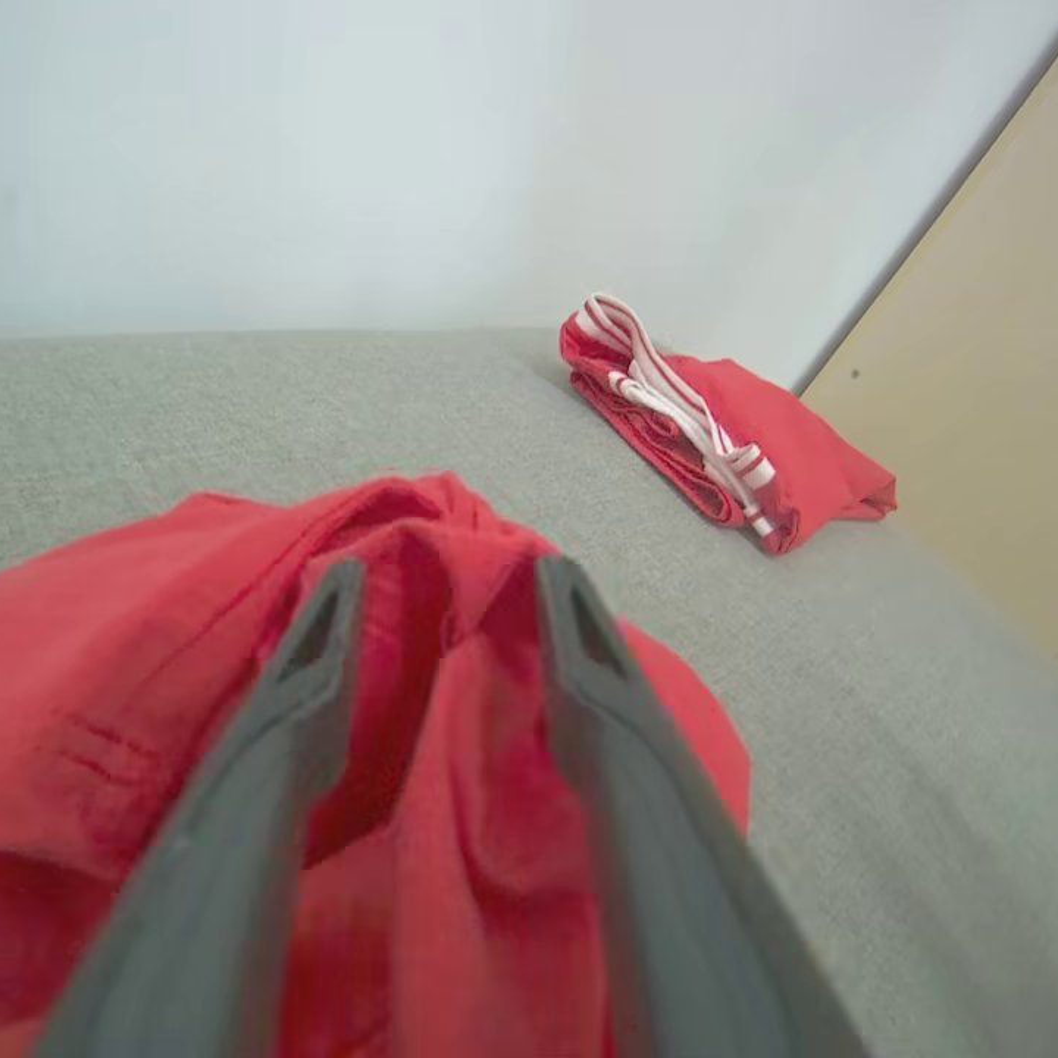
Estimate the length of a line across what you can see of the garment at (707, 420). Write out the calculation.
Real span ≈ 18.9 cm
Edge pixels: (574, 313), (829, 519)
Span in the image = √((829 − 574)² + (519 − 313)²) = 328 px
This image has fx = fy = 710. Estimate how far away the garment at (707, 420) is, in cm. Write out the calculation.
Depth = focal length × real span / span in the image = 710 × 18.9 / 328 = 40.9 cm
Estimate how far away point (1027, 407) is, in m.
0.979
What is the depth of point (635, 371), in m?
0.417
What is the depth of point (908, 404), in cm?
110.3
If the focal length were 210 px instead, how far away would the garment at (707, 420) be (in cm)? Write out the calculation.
Depth = focal length × real span / span in the image = 210 × 18.9 / 328 = 12.1 cm
